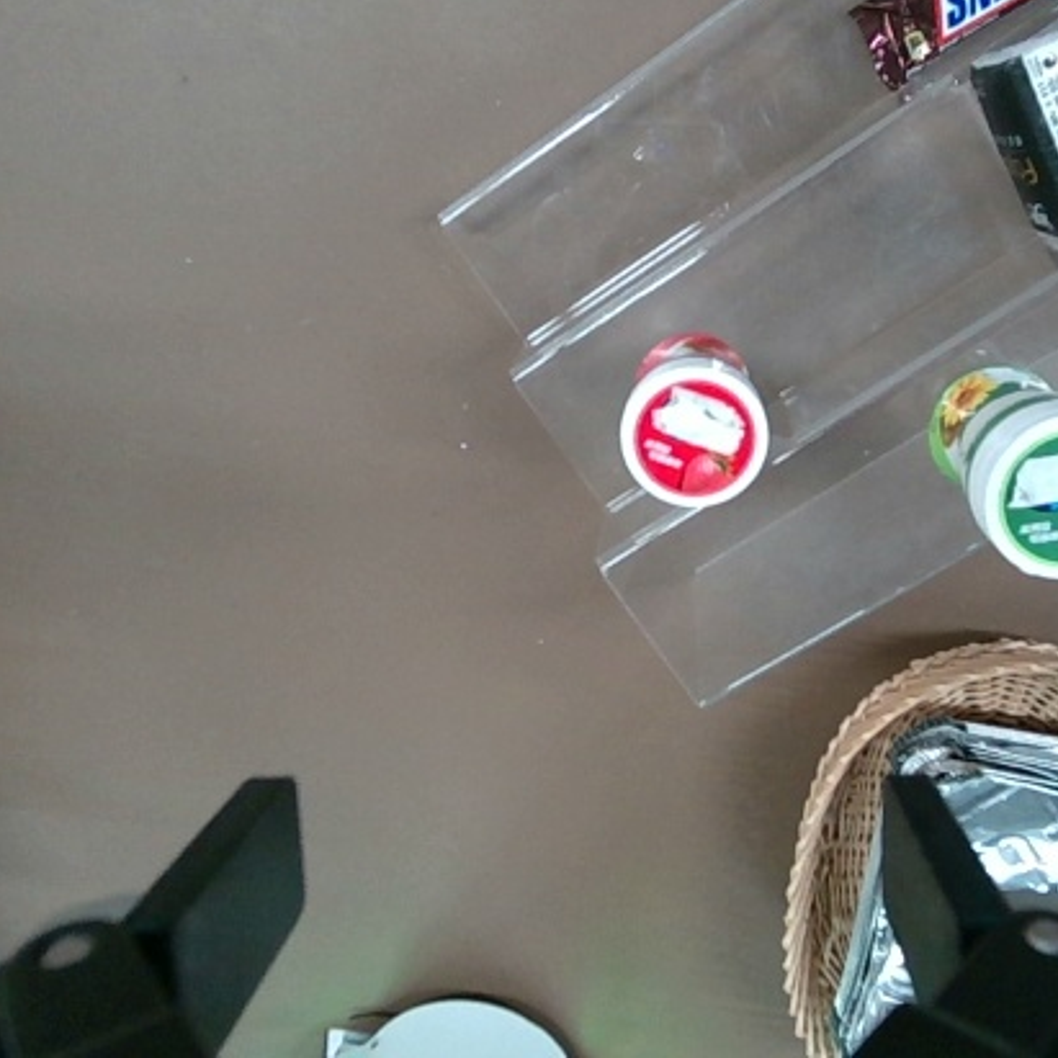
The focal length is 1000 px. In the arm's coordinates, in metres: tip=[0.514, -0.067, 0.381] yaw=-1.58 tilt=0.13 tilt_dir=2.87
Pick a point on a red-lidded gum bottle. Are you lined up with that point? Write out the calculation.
Red-lidded gum bottle: pixel (691, 423)
Going straight down, the gripper lands at: (653, 435)
Offset right in the image ≈ 0.014 m
Offset up in the image ≈ 0.004 m
Image right, in the arm's axes = (cos(yaw), sin(yaw)) = (cos(-1.58), sin(-1.58)) = (-0.009, -1.000)
Image up, in the arm's axes = (-sin(yaw), cos(yaw)) = (1.000, -0.009)
Move = offset right * image right + offset up * image up = 0.014 * (-0.009, -1.000) + 0.004 * (1.000, -0.009) = (0.004, -0.014) m
Target = tip + move = (0.514, -0.067) + (0.004, -0.014) = (0.518, -0.081) m
Length of the move = sqrt(0.004^2 + (-0.014)^2) = 0.015 m
Lined up (within 0.02 m)? 0.015 < 0.02, so yes
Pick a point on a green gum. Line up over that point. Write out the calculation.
Green gum: pixel (1054, 487)
Going straight down, the gripper lands at: (653, 435)
Offset right in the image ≈ 0.126 m
Offset up in the image ≈ -0.002 m
Image right, in the arm's axes = (cos(yaw), sin(yaw)) = (cos(-1.58), sin(-1.58)) = (-0.009, -1.000)
Image up, in the arm's axes = (-sin(yaw), cos(yaw)) = (1.000, -0.009)
Move = offset right * image right + offset up * image up = 0.126 * (-0.009, -1.000) + (-0.002) * (1.000, -0.009) = (-0.003, -0.126) m
Target = tip + move = (0.514, -0.067) + (-0.003, -0.126) = (0.511, -0.193) m
Length of the move = sqrt((-0.003)^2 + (-0.126)^2) = 0.126 m
Lined up to begin with (within 0.02 m)? 0.126 >= 0.02, so no
